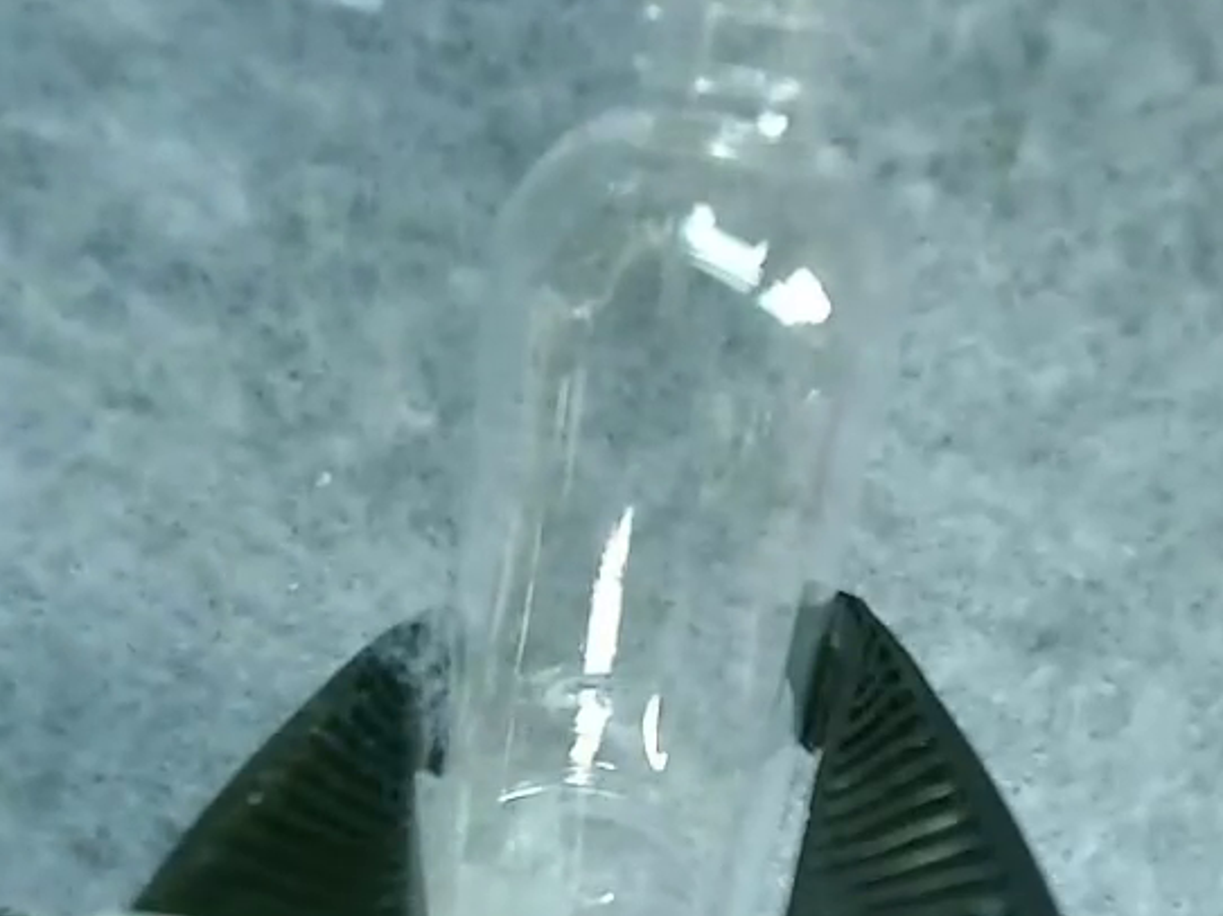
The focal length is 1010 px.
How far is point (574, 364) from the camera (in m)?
0.119
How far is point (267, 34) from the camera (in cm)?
11.4
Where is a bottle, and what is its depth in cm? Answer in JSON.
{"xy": [689, 296], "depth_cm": 11.6}
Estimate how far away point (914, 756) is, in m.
0.098
